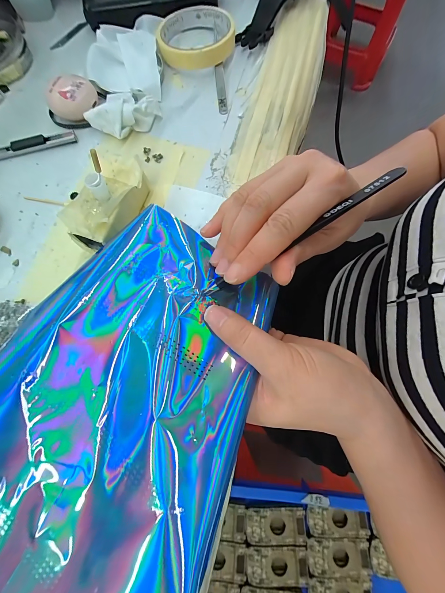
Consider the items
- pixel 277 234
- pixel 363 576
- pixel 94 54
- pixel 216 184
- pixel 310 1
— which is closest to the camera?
pixel 277 234

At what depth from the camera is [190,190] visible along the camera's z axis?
231 millimetres

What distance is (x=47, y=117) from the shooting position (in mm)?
247

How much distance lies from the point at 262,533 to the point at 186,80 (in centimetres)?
65.8

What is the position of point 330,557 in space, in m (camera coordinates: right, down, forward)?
(0.174, 0.419, 0.376)

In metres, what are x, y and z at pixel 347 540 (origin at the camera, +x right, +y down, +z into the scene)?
(0.203, 0.397, 0.381)

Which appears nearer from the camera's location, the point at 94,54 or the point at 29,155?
the point at 29,155

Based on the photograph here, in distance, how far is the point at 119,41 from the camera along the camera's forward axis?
0.884ft

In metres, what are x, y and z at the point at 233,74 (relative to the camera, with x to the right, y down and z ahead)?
(0.013, -0.256, 0.270)

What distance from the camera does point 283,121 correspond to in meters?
0.25

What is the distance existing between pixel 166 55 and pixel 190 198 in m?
0.18

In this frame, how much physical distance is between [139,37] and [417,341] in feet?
1.37

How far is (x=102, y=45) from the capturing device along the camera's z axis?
26.3 centimetres

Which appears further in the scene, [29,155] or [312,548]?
[312,548]

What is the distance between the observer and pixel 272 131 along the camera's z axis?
0.815 feet

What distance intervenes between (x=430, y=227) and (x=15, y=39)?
464mm

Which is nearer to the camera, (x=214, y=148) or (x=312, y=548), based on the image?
(x=214, y=148)

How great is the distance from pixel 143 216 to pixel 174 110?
0.551ft

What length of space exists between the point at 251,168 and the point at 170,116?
110 mm

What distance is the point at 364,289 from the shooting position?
259 millimetres

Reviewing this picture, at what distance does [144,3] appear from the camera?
0.888 ft

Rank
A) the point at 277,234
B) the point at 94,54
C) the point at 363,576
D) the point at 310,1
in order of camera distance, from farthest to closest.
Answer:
1. the point at 363,576
2. the point at 310,1
3. the point at 94,54
4. the point at 277,234

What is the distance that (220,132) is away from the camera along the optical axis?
25.4 centimetres
